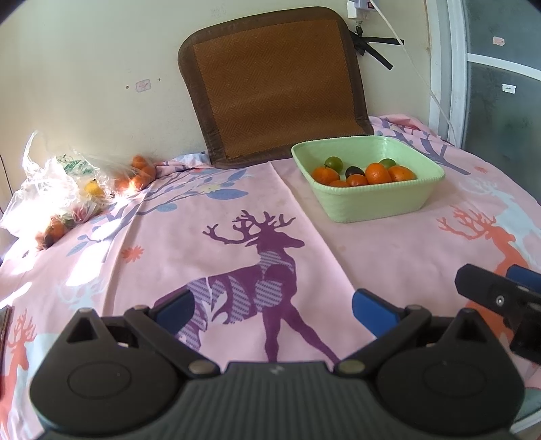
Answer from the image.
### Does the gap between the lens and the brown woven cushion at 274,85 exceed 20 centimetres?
yes

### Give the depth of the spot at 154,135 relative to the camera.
48.1 centimetres, roughly.

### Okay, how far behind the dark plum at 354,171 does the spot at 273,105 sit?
Something like 17.6 centimetres.

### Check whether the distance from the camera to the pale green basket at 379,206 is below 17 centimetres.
no

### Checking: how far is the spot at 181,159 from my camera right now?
Looks like 50.3 centimetres.

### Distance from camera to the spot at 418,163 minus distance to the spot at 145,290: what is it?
The gap is 6.6 centimetres.

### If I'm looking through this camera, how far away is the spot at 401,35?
Looks like 43.5 centimetres.

